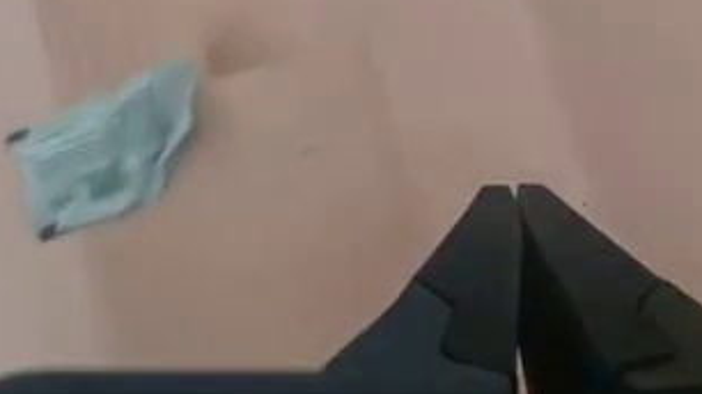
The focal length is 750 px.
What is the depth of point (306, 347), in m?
0.207
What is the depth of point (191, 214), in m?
0.214
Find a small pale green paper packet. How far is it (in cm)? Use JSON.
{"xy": [97, 159], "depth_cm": 21.7}
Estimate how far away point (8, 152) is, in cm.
22.0
